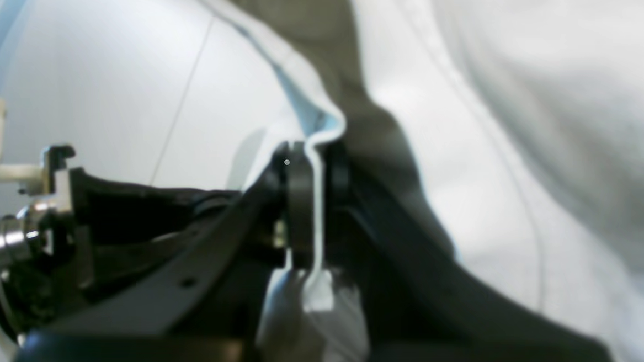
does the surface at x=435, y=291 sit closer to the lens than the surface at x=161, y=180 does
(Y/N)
Y
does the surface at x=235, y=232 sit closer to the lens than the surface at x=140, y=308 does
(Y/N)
N
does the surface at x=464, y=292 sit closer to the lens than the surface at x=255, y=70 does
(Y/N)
Y
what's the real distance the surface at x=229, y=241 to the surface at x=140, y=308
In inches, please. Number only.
0.9
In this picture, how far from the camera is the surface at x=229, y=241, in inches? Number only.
2.7
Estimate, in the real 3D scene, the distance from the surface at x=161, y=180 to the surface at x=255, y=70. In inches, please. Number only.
4.3
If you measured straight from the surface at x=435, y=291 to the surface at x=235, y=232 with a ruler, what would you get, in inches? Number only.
1.8
